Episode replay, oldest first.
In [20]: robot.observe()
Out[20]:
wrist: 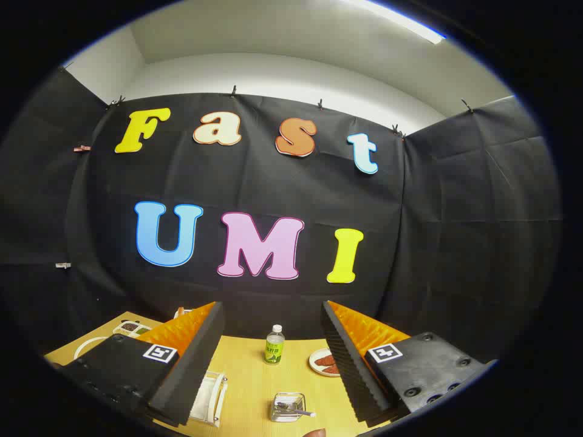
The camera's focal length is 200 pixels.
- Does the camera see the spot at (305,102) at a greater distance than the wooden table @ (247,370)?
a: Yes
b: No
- a: Yes
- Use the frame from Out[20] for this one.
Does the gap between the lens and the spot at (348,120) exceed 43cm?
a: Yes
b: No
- a: Yes
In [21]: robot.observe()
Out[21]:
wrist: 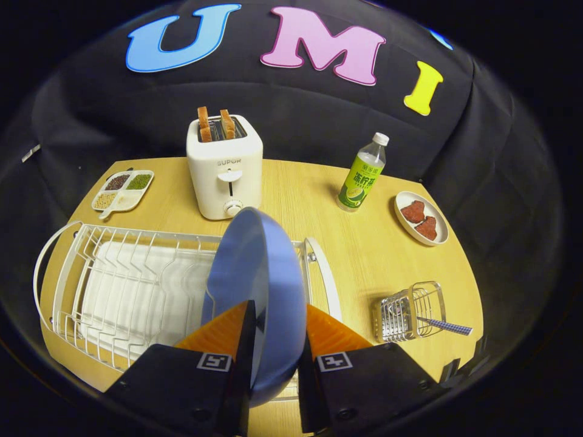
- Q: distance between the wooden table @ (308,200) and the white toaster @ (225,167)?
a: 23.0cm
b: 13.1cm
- a: 23.0cm
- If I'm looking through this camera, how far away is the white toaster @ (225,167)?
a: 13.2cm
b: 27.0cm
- b: 27.0cm
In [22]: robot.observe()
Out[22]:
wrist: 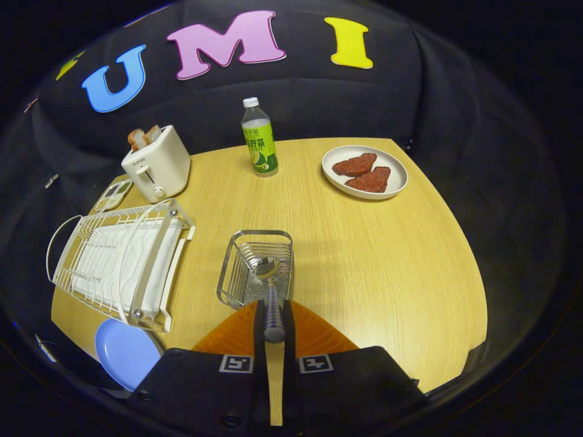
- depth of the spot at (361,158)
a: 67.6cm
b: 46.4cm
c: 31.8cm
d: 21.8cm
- b: 46.4cm
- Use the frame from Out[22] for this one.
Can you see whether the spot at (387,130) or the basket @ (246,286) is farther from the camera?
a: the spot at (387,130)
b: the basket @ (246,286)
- a: the spot at (387,130)
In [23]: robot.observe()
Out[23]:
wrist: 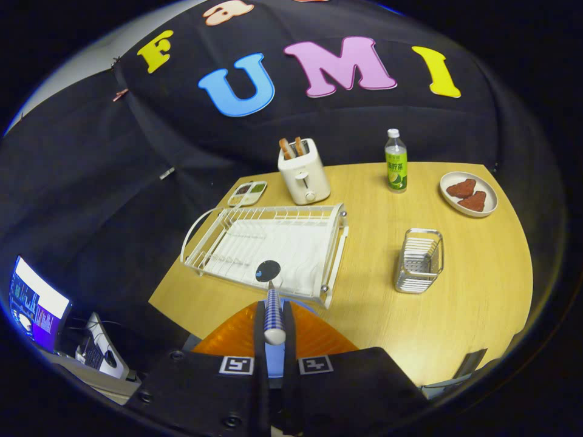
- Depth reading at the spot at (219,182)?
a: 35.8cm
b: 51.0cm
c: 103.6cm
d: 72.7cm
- c: 103.6cm
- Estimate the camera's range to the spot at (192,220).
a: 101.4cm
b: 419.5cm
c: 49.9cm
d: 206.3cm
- a: 101.4cm
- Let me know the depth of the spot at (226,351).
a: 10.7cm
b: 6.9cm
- b: 6.9cm
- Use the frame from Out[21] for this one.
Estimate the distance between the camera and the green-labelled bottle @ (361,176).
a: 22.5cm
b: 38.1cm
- b: 38.1cm
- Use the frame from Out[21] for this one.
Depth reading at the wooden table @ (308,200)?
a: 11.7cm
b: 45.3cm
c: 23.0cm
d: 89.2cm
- b: 45.3cm
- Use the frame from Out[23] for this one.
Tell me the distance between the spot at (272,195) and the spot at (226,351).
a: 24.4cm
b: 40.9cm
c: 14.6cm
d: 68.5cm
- d: 68.5cm
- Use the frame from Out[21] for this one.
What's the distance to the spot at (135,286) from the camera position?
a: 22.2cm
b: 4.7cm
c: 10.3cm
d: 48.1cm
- a: 22.2cm
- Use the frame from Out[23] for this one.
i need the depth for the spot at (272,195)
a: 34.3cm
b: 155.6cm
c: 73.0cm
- c: 73.0cm
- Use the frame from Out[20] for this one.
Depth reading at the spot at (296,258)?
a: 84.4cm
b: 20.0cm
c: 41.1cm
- a: 84.4cm
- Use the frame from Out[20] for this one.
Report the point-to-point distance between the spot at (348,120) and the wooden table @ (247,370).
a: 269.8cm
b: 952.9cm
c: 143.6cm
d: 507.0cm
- c: 143.6cm
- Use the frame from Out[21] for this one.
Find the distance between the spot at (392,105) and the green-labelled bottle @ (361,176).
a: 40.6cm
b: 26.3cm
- a: 40.6cm
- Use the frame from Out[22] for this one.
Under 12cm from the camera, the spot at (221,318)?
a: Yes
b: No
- b: No
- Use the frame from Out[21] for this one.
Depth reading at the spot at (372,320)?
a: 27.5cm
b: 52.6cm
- a: 27.5cm
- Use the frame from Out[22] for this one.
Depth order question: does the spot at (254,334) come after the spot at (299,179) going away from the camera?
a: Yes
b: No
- b: No
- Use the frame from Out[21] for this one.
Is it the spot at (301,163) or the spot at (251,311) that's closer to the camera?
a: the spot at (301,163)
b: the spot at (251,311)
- b: the spot at (251,311)
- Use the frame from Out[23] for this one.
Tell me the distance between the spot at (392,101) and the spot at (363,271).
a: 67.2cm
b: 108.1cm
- a: 67.2cm
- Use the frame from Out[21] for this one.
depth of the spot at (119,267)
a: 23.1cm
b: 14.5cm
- a: 23.1cm
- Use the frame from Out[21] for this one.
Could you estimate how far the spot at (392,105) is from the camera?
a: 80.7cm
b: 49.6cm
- b: 49.6cm
